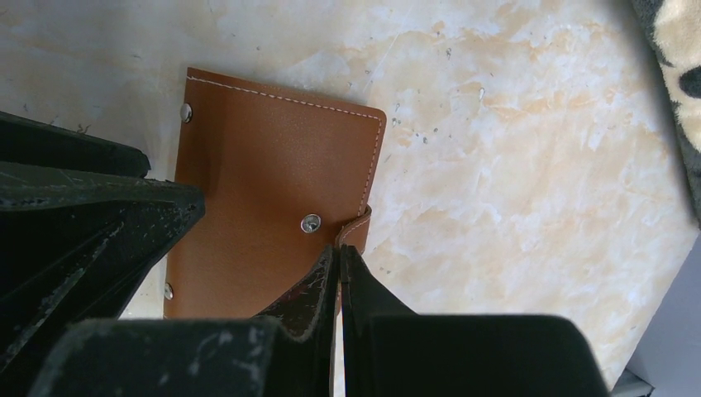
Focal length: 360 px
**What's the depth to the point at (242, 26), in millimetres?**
134 mm.

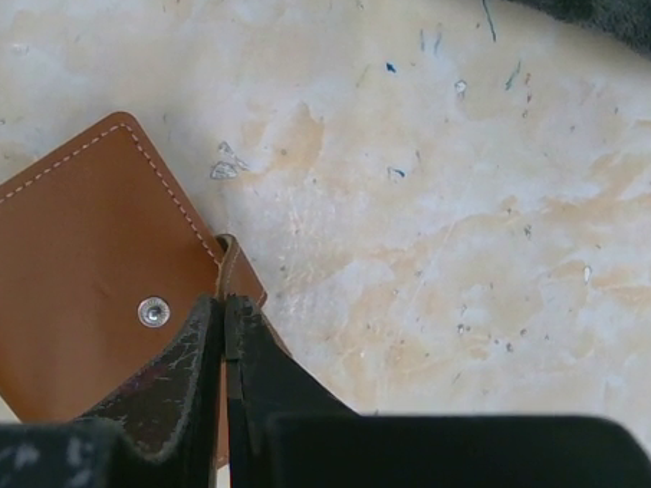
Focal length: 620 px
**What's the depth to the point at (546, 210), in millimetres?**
231 mm.

